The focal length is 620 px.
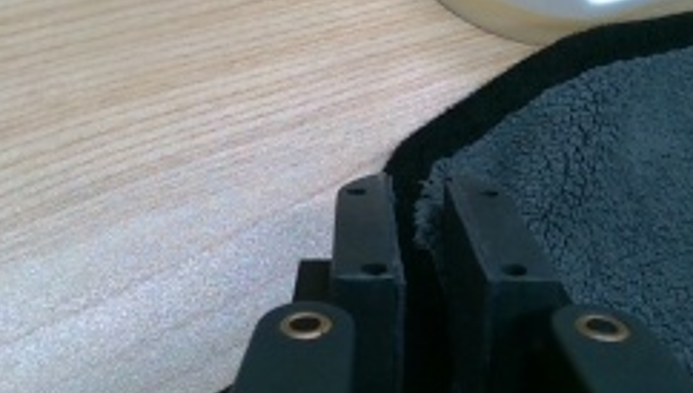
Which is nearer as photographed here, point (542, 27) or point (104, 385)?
point (104, 385)

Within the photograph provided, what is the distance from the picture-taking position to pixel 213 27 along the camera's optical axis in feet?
0.450

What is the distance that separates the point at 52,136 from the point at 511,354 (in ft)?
0.294

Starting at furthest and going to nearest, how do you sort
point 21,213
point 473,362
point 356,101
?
point 356,101 → point 21,213 → point 473,362

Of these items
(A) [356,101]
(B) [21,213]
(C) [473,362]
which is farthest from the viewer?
(A) [356,101]

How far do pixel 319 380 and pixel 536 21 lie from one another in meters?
0.115

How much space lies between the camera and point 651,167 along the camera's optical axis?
0.126 metres

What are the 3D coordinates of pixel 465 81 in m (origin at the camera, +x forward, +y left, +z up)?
(0.144, -0.028, 0.027)

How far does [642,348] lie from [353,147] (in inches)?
2.93

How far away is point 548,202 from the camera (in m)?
0.112

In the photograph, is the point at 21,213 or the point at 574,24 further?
the point at 574,24

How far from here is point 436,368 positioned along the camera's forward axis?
0.090 meters

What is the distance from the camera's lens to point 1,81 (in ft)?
0.391

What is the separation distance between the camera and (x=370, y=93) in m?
0.136

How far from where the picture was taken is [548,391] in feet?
0.233

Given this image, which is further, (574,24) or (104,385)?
(574,24)

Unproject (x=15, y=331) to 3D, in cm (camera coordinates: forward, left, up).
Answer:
(9.7, 5.1, -2.1)

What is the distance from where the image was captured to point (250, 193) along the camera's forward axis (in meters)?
0.118

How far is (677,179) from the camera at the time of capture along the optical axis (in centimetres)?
12.6

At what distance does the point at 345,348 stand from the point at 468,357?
0.92 inches

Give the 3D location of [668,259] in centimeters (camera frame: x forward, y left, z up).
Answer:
(11.0, -5.7, -1.1)

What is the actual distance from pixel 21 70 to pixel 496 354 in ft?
0.339

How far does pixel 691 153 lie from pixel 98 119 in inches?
4.86
